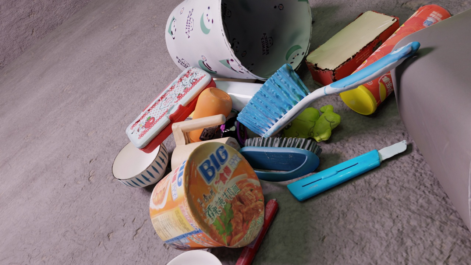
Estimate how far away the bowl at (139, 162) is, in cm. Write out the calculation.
Opposite edges: (112, 164), (167, 164)
Actual size ≈ 11.4 cm
Size in the image = 167 - 112 = 55 px
Focal length ≈ 340 px
Depth = focal length · actual size / size in the image = 340 · 11.4 / 55 = 70.5 cm
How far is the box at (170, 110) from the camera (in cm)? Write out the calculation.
Opposite edges: (133, 144), (206, 72)
Actual size ≈ 20.5 cm
Size in the image = √((206 - 133)² + (144 - 72)²) = 103 px
Depth = focal length · actual size / size in the image = 340 · 20.5 / 103 = 67.7 cm
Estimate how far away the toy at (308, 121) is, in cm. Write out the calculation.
Opposite edges: (283, 128), (340, 121)
Actual size ≈ 10.0 cm
Size in the image = √((340 - 283)² + (128 - 121)²) = 57 px
Depth = focal length · actual size / size in the image = 340 · 10.0 / 57 = 59.6 cm
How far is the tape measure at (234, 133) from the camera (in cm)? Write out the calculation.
Opposite edges: (226, 121), (244, 146)
Actual size ≈ 5.8 cm
Size in the image = √((244 - 226)² + (146 - 121)²) = 31 px
Depth = focal length · actual size / size in the image = 340 · 5.8 / 31 = 63.6 cm
